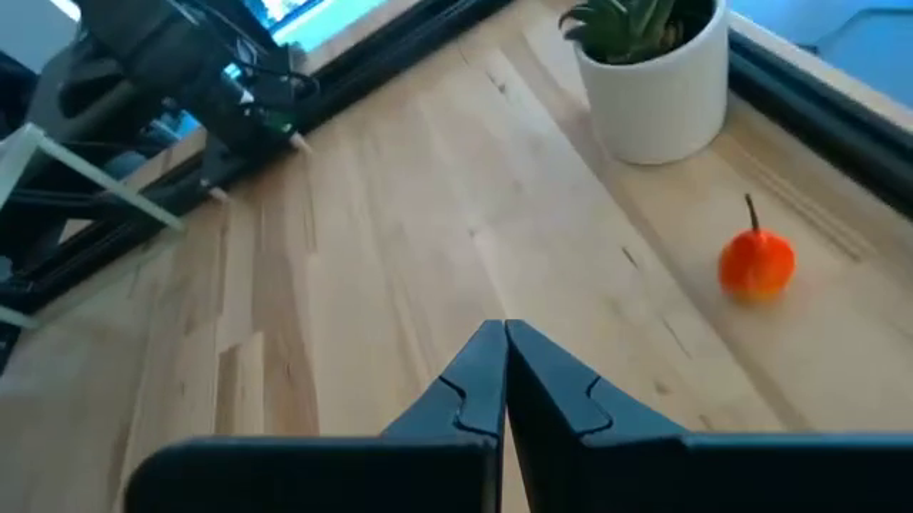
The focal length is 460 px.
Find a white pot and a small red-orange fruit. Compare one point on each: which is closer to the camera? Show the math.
White pot: at (656, 86), depth ≈ 22.9 cm
Small red-orange fruit: at (755, 264), depth ≈ 19.9 cm
Comparison: 19.9 < 22.9
Answer: small red-orange fruit
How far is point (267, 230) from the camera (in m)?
0.425
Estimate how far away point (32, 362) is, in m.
0.492
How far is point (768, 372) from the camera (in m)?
0.196
